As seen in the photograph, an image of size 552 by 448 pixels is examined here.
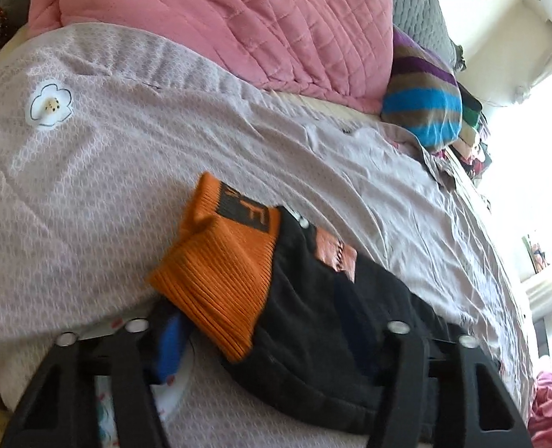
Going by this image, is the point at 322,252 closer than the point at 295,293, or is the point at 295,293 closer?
the point at 295,293

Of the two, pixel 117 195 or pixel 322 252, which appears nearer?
pixel 117 195

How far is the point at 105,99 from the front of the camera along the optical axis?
4.54 inches

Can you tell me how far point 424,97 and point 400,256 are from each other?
0.486m

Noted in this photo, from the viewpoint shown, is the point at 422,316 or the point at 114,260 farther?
the point at 422,316

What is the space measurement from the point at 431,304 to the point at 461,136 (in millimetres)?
1719

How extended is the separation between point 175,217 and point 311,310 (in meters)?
0.085

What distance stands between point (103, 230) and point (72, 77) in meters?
0.101

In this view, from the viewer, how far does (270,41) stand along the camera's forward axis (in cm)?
24.2

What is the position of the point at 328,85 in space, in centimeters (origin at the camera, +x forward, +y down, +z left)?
(38.0, -23.0, -9.0)

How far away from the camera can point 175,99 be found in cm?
15.0

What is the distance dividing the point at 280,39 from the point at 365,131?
181 millimetres

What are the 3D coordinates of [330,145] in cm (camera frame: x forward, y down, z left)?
(26.1, -8.3, -5.9)

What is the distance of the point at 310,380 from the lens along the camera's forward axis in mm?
106

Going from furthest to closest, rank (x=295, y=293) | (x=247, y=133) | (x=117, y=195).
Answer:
(x=247, y=133)
(x=295, y=293)
(x=117, y=195)

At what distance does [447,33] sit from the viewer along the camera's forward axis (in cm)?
84.0

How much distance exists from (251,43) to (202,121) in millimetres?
137

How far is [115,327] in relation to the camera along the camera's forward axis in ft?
0.257

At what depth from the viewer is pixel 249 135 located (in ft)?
0.623

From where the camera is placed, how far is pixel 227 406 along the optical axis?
8.9 cm

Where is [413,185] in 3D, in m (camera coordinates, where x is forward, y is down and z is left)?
(0.373, -0.061, -0.224)

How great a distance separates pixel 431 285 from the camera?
0.844 ft

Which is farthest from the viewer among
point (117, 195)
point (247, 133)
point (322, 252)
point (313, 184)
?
point (313, 184)
